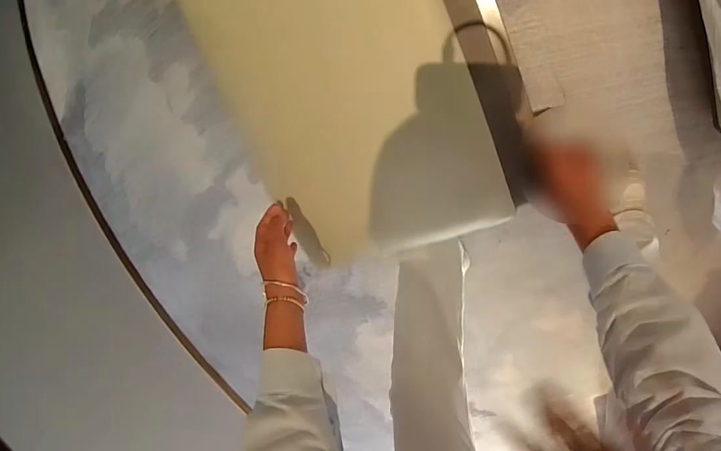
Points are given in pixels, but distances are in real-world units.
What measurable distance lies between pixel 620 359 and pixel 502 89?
0.34 metres

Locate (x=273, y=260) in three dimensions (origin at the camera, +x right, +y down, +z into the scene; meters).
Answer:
(-0.101, 0.038, 0.456)

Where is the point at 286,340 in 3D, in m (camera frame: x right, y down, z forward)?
(-0.084, 0.119, 0.419)

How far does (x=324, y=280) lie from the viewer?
1061 millimetres

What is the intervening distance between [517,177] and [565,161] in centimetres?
9.7

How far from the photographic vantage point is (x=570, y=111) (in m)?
0.73

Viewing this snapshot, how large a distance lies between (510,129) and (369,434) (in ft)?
4.17

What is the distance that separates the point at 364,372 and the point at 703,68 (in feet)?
4.12

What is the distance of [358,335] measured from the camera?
3.763 feet

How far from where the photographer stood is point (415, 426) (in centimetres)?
51.3

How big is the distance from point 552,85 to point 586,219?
1.540 ft

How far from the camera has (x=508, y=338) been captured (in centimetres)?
104.5

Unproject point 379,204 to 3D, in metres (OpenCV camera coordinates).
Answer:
(0.024, -0.028, 0.535)

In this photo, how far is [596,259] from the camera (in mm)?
342

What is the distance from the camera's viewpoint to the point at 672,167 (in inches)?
27.83

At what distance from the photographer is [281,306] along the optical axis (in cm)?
43.2

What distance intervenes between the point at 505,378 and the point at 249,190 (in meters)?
0.93

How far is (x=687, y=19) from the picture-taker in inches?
21.70
